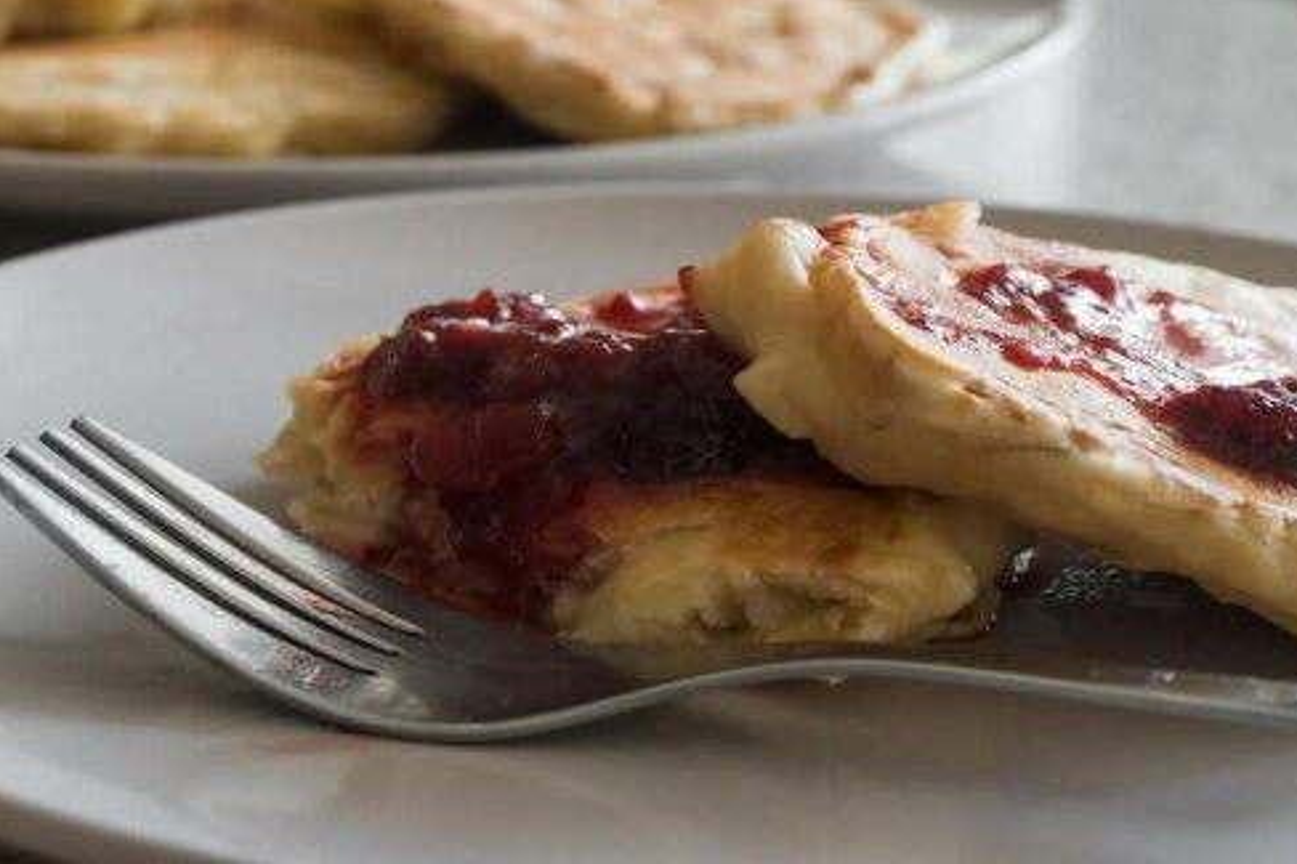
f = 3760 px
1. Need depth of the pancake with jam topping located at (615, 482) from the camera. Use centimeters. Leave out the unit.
37.1
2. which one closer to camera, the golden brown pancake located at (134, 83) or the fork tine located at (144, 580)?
fork tine
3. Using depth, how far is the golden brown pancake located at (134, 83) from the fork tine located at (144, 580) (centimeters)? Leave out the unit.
21.2
